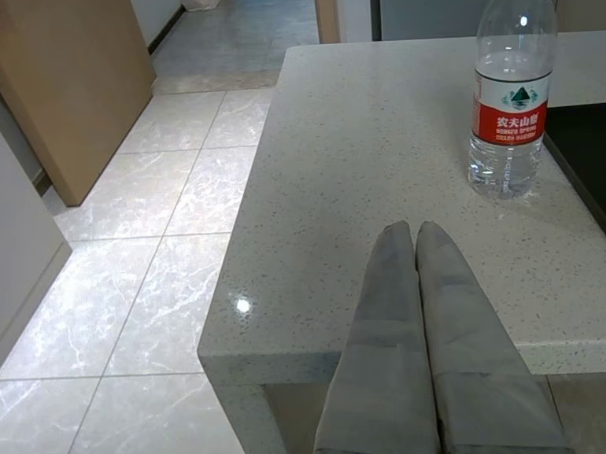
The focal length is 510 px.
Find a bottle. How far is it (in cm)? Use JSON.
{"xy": [517, 31], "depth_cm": 41.3}
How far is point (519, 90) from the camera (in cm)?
43.4
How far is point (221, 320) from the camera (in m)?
0.420
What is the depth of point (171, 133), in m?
2.542
